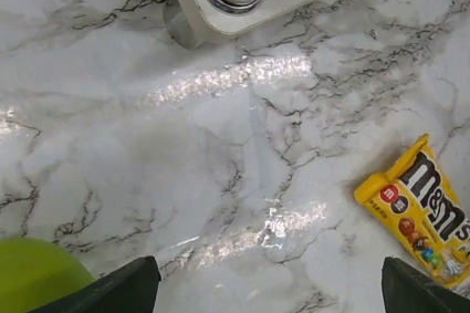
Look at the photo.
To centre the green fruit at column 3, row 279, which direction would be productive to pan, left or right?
left

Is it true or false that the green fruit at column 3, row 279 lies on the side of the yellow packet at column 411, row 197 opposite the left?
false

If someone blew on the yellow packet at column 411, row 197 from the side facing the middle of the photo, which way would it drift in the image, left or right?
right

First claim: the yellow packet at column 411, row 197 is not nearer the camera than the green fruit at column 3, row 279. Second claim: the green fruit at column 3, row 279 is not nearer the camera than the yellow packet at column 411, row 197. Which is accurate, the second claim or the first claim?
the first claim

